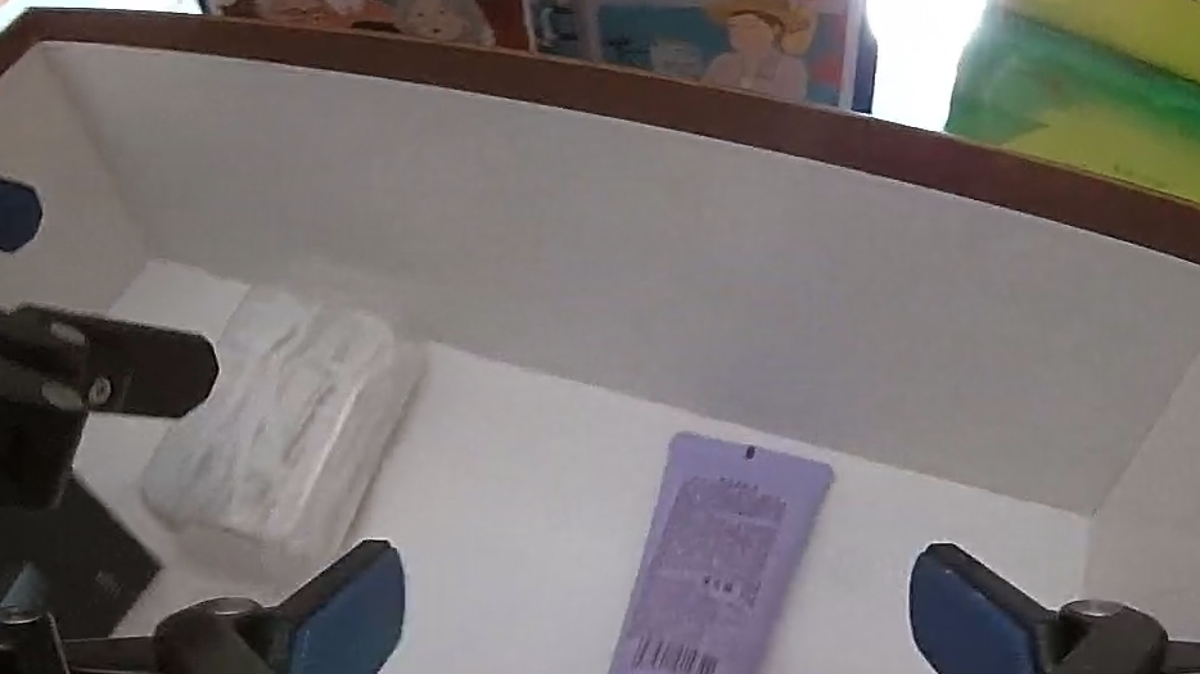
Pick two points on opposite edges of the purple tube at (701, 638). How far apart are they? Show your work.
True size ≈ 3.5 cm
Endpoints: (625, 616), (764, 656)
Size in the image = sqrt((764 - 625)^2 + (656 - 616)^2) = 145 px
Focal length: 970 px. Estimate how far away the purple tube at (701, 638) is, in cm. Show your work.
Depth = focal length * true size / size in the image = 970 * 3.5 / 145 = 23.4 cm
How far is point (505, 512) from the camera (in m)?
0.260
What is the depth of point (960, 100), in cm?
28.7
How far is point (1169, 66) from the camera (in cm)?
23.6
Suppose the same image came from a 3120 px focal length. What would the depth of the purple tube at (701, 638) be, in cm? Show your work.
Depth = focal length * true size / size in the image = 3120 * 3.5 / 145 = 75.3 cm
